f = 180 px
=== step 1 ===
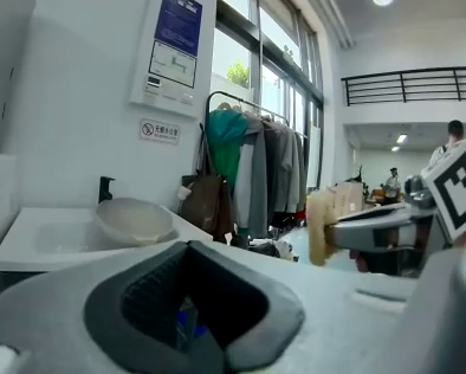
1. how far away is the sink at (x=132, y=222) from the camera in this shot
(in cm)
Around 70.8 cm.
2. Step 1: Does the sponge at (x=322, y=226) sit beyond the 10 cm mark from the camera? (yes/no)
Yes
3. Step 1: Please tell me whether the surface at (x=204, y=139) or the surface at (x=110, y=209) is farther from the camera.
Farther: the surface at (x=204, y=139)
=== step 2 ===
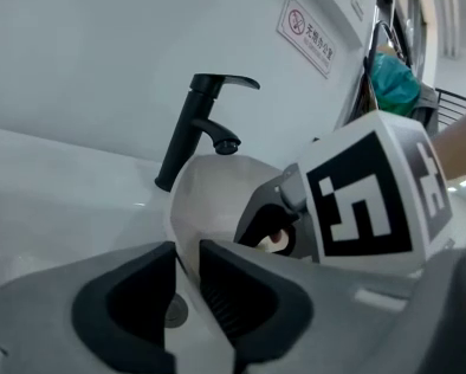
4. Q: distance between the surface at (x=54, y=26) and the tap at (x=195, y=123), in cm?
Close to 27.6 cm.
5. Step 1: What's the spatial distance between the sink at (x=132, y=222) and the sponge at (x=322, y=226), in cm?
73.1 cm or so.
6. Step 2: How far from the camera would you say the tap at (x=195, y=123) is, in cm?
21.3 cm or so.
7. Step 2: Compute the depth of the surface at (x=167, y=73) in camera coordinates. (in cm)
Roughly 25.5 cm from the viewpoint.
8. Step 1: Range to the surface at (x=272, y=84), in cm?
It's roughly 226.0 cm from the lens.
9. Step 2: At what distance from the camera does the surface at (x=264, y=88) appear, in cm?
Roughly 38.1 cm.
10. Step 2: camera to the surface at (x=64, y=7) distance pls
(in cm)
I'd estimate 10.4 cm.
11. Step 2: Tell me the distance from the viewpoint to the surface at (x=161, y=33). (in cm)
It's roughly 21.3 cm from the lens.
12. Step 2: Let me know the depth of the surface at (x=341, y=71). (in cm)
I'd say 51.1 cm.
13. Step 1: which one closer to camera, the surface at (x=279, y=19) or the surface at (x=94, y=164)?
Pretty sure it's the surface at (x=94, y=164).
